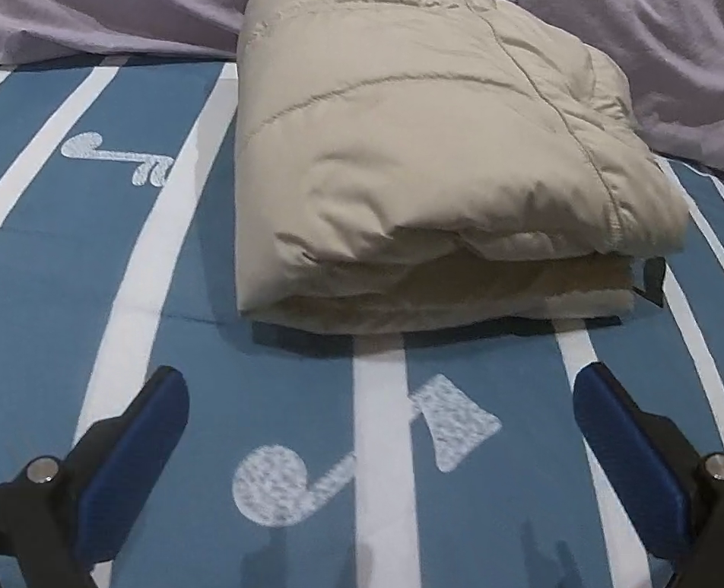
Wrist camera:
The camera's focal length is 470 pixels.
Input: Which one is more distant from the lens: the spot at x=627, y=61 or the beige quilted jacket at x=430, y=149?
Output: spot at x=627, y=61
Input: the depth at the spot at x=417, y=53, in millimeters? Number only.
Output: 222
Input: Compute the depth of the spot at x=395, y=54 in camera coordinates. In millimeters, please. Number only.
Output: 219
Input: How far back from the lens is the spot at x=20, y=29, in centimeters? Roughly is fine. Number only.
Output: 32
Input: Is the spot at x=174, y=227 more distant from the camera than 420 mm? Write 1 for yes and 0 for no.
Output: 0
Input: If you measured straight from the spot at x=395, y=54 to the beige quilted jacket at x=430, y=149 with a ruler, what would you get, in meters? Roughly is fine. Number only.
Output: 0.07
